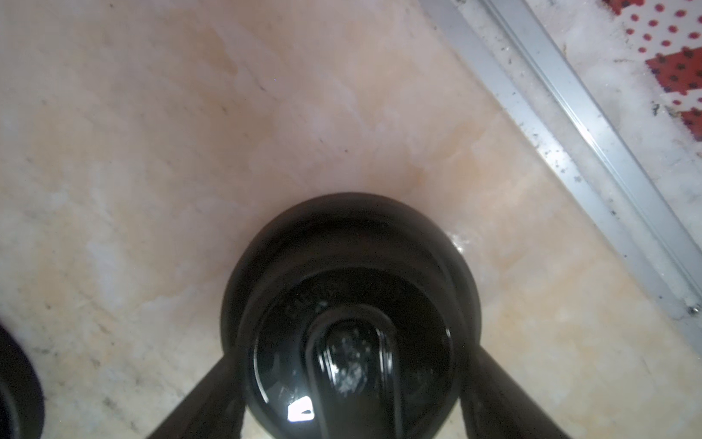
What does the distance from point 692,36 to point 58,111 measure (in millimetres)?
228

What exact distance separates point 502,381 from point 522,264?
46 mm

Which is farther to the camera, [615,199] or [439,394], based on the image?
[615,199]

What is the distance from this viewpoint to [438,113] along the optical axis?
0.093m

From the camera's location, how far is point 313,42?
0.086m

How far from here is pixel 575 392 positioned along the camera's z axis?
12.1cm

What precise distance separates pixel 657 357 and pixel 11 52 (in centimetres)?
24.8

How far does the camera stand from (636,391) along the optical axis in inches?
4.82

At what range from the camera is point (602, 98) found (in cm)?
12.7

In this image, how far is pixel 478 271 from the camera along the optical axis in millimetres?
107

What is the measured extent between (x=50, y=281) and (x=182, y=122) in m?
0.072

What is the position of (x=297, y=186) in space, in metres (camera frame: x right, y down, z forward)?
(-0.018, -0.011, 0.096)

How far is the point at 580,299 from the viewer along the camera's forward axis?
0.111 meters

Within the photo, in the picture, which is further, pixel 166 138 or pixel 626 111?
pixel 626 111

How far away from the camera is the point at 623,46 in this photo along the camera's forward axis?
125 mm

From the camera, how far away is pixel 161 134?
9.1 centimetres

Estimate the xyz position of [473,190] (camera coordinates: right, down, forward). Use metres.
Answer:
(0.042, -0.009, 0.099)

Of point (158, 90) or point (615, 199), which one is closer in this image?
point (158, 90)

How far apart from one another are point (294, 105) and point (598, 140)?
4.62 inches

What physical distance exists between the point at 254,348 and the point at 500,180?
9.3 centimetres

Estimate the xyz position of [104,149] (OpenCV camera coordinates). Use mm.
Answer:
(-79, -21, 92)
